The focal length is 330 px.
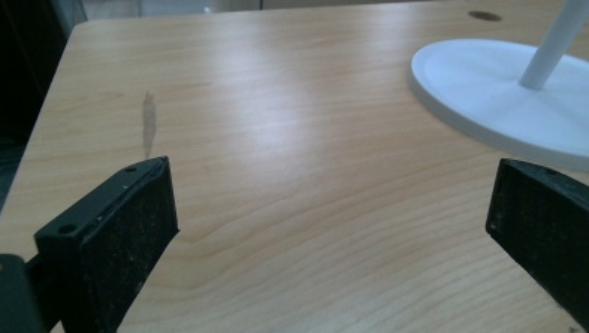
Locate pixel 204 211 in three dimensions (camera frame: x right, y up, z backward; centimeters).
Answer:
(-4.9, -2.4, -17.7)

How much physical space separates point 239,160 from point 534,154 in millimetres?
200

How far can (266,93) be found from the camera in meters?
0.274

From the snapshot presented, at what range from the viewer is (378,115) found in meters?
0.256

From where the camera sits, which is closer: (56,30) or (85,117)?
(85,117)

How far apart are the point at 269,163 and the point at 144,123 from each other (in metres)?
0.102

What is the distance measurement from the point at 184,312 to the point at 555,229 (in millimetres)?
132

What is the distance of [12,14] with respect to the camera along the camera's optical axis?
3.079 ft

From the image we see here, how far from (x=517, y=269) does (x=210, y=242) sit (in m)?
0.152

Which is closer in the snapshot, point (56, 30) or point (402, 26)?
point (402, 26)

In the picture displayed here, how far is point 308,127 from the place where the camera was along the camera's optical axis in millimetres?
240

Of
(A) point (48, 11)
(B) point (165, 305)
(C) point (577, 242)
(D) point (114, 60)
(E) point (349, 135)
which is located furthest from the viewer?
(A) point (48, 11)

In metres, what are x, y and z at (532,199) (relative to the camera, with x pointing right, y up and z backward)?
(0.059, -0.008, -0.079)

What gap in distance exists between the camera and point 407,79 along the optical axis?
30.5 cm

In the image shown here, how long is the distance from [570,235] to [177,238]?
15.3 centimetres

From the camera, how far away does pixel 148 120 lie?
239mm

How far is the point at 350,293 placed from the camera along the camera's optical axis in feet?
0.475

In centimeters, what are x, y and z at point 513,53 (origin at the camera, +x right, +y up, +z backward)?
(23.3, 12.1, -34.0)

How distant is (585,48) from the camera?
396 mm

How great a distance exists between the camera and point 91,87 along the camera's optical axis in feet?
0.887

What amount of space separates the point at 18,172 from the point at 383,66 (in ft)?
1.001

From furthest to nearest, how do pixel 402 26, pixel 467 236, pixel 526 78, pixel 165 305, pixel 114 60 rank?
1. pixel 402 26
2. pixel 114 60
3. pixel 526 78
4. pixel 467 236
5. pixel 165 305
